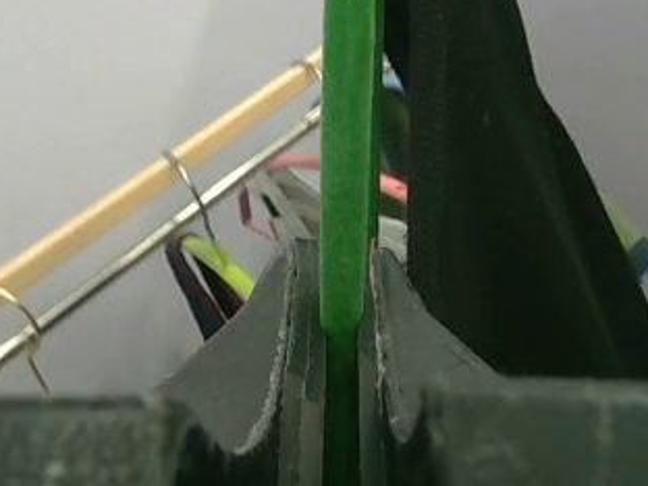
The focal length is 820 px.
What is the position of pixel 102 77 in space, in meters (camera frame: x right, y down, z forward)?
(-0.200, -0.150, 0.736)

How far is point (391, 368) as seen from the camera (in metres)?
0.09

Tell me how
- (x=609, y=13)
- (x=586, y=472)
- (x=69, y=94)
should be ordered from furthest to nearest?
(x=609, y=13) → (x=69, y=94) → (x=586, y=472)

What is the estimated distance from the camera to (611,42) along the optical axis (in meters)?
0.93

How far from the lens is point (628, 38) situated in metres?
0.91

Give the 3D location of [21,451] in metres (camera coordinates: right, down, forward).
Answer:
(-0.012, 0.008, 0.034)

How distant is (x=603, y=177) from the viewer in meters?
1.05

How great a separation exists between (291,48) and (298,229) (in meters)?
0.31

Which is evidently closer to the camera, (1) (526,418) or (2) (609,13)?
(1) (526,418)

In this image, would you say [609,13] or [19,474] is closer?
[19,474]

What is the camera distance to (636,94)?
3.106 feet

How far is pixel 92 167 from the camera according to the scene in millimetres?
745

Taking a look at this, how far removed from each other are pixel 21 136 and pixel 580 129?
68.0 cm

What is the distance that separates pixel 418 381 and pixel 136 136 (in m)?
0.72

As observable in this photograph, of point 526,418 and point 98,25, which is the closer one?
point 526,418

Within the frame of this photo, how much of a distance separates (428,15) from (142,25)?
627 millimetres

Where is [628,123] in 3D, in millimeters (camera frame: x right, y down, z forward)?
(375, -147, 980)

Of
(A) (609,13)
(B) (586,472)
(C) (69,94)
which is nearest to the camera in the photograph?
(B) (586,472)

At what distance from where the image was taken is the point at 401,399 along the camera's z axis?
0.08 m

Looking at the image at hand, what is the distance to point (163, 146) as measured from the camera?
0.79 m

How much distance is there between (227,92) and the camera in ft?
2.74

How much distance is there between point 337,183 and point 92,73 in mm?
670
